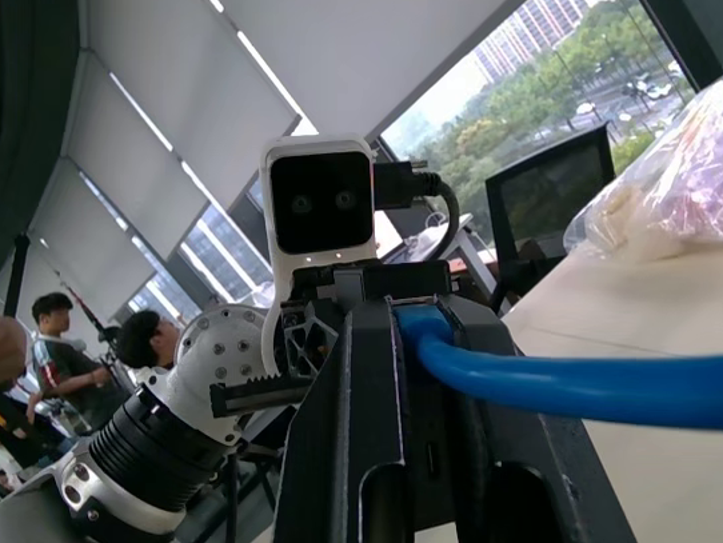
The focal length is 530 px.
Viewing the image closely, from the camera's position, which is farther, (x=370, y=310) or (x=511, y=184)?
(x=511, y=184)

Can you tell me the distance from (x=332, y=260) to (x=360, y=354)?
0.486ft

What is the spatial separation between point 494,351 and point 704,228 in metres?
0.455

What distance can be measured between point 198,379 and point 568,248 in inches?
22.03

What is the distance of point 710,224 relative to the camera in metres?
0.430

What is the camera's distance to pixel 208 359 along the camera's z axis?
0.247 m

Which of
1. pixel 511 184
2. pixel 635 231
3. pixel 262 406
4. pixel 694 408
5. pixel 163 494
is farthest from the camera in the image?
pixel 511 184

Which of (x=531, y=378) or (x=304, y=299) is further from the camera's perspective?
(x=304, y=299)

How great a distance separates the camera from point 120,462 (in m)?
0.238

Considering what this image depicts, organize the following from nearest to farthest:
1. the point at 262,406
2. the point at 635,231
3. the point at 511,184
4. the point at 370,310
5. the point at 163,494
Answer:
the point at 370,310 → the point at 262,406 → the point at 163,494 → the point at 635,231 → the point at 511,184

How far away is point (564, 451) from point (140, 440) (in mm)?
225

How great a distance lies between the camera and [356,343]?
73 mm

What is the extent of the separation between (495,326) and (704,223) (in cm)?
45.0

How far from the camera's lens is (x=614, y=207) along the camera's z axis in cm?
55.2

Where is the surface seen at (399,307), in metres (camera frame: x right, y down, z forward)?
(0.007, 0.006, 0.091)

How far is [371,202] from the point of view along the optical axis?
214 millimetres

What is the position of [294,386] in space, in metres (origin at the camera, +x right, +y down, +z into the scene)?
(-0.022, 0.038, 0.172)

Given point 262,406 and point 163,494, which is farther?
point 163,494

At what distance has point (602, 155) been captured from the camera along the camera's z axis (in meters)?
1.179

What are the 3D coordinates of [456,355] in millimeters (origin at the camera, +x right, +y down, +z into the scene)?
(12, 11, 68)

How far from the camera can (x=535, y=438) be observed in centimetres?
6.2

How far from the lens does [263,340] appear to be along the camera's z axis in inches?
9.09

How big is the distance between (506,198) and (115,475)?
1319mm
